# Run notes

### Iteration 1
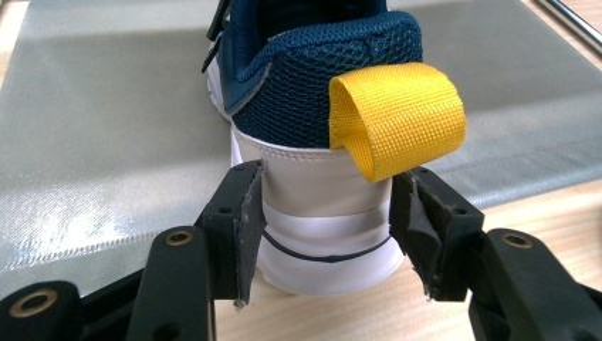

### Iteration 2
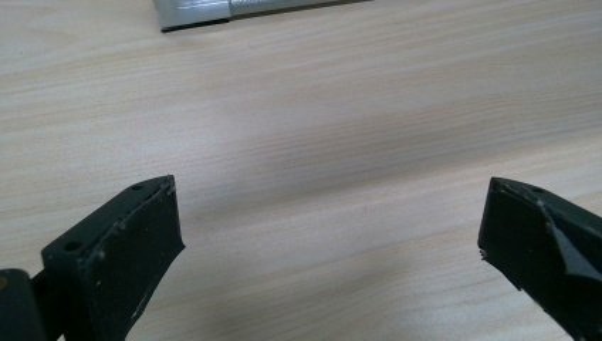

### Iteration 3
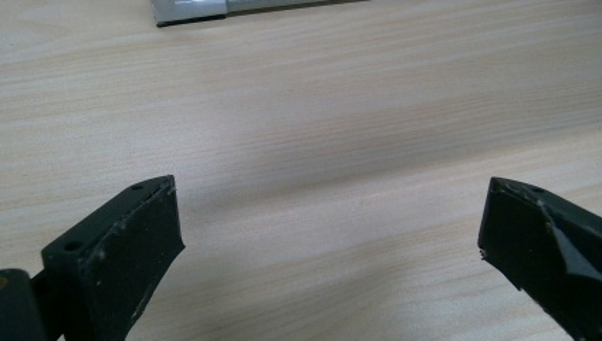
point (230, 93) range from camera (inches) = 5.9
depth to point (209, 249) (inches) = 4.8
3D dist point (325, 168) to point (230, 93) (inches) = 2.3
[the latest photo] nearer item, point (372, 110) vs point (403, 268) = point (403, 268)
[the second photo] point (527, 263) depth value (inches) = 3.0
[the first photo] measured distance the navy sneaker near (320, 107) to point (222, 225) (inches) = 1.6
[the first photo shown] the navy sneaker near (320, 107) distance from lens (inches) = 3.3
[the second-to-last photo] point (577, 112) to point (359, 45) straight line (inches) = 4.6
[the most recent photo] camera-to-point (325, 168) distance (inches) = 5.5
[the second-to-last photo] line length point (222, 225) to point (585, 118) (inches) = 7.4
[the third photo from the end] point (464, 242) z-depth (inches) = 2.9
